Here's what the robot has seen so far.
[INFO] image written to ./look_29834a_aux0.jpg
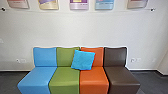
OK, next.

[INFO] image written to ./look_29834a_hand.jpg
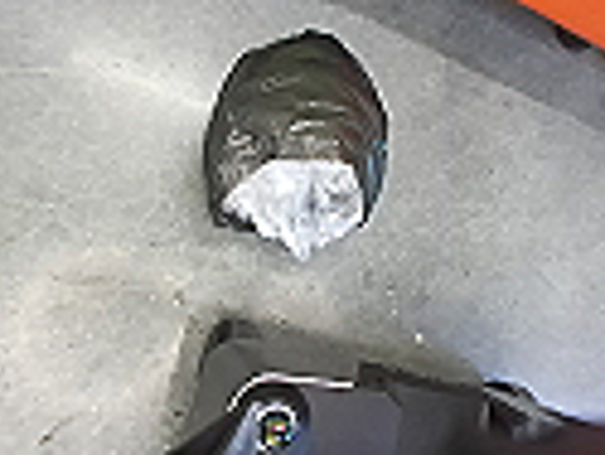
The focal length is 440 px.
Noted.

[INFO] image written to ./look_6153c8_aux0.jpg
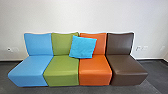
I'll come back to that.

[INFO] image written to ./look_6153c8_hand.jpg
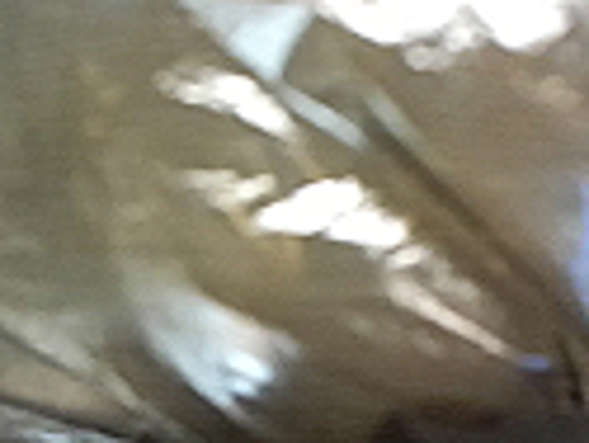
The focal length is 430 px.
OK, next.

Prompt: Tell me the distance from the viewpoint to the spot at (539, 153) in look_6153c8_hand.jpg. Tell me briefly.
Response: About 12.9 cm from the camera.

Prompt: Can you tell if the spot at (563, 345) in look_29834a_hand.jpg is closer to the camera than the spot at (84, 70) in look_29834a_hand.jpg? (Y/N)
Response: N

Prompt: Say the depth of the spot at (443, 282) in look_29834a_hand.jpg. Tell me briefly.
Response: About 94.7 cm from the camera.

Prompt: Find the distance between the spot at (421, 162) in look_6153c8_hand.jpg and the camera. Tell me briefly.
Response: 12.7 cm, roughly.

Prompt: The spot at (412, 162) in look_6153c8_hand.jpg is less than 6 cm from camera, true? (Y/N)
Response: N

